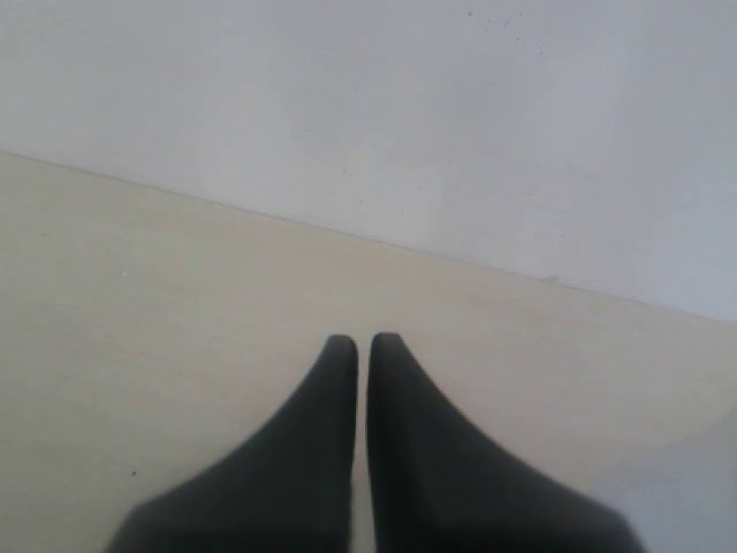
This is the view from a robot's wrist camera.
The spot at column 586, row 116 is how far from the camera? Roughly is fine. 0.64 m.
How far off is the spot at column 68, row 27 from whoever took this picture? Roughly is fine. 0.58 m.
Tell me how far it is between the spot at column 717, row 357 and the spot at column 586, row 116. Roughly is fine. 0.34 m.
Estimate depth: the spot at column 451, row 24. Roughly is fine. 0.59 m.
